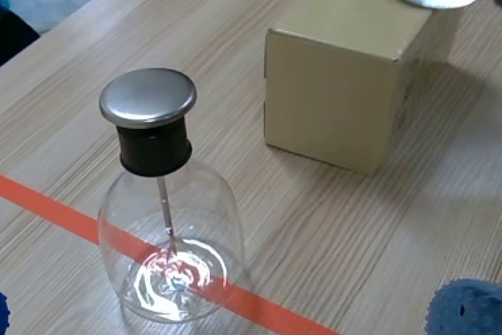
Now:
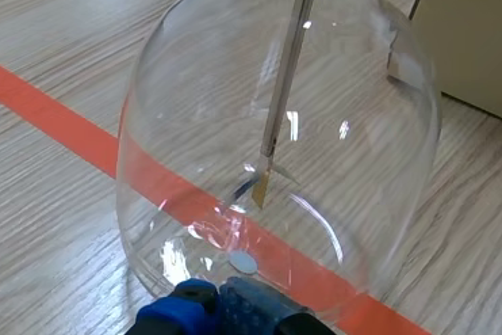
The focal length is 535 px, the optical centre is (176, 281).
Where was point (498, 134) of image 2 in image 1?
[326, 175]
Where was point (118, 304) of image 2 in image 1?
[117, 318]
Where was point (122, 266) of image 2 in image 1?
[117, 298]
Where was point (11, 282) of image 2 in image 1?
[64, 316]
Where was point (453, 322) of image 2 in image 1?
[288, 294]
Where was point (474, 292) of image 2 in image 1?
[301, 276]
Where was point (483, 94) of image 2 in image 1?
[315, 151]
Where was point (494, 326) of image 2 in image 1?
[309, 293]
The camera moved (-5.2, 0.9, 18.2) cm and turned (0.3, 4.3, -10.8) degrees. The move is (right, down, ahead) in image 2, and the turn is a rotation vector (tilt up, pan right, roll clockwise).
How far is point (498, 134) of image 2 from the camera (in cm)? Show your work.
Match in image 1: (326, 175)
Lens distortion: small
Corrected for the turn = (326, 175) rotated by (-0.3, -4.3, 10.8) degrees = (300, 206)
Shift in x = 300 - 498 = -198 px
Pixels from centre = 300 - 176 = 124 px
Depth = (focal length * move right - pixels from centre * move ahead) / shift = (535 * (-5.2) - 124 * 18.2) / (-198) = (-2782 - 2256.8) / (-198) = -5038.8 / (-198) = 25.4 cm
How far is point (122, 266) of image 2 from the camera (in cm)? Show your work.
Match in image 1: (117, 298)
Lens distortion: small
Corrected for the turn = (117, 298) rotated by (-0.3, -4.3, 10.8) degrees = (74, 286)
Shift in x = 74 - 122 = -48 px
Pixels from centre = 74 - 176 = -102 px
Depth = (focal length * move right - pixels from centre * move ahead) / shift = (535 * (-5.2) - (-102) * 18.2) / (-48) = (-2782 - (-1856.4)) / (-48) = -925.6 / (-48) = 19.3 cm
